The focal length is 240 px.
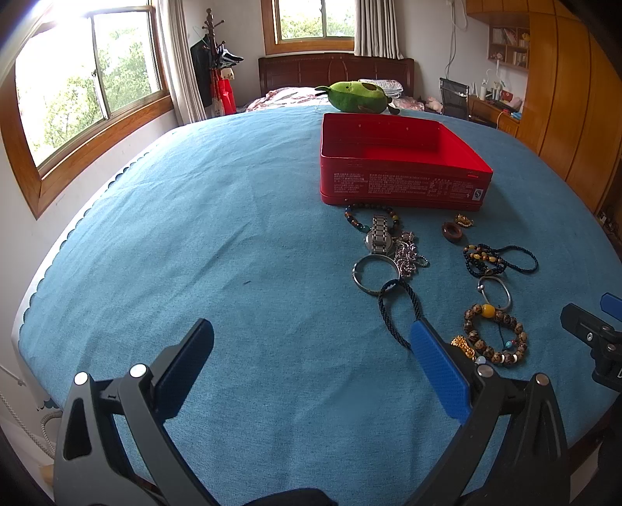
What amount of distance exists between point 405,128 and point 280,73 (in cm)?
258.8

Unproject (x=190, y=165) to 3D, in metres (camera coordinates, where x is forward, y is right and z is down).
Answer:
(0.452, -0.268, -0.198)

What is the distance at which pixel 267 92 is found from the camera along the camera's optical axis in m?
2.319

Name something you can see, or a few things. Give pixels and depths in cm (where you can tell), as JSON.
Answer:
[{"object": "small gold charm", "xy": [463, 346]}, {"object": "blue tablecloth", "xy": [233, 233], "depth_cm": 28.8}]

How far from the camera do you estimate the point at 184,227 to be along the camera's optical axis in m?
0.305

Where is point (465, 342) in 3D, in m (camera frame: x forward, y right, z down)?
(0.175, 0.139, 0.079)

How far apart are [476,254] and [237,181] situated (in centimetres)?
37.0

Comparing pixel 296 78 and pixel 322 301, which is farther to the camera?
pixel 296 78

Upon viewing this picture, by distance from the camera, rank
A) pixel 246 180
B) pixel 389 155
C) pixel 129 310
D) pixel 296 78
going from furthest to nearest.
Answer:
pixel 296 78 → pixel 389 155 → pixel 246 180 → pixel 129 310

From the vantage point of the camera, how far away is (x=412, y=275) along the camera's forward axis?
233 mm

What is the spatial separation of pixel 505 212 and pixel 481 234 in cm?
10.5

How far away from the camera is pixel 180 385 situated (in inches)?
2.69

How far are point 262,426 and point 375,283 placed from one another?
16.5 centimetres

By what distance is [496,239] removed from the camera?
0.852ft

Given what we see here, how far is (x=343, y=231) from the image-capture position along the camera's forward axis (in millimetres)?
279

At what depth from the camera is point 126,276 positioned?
0.825 feet

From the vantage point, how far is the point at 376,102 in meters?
0.585

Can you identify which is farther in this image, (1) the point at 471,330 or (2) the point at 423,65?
(2) the point at 423,65
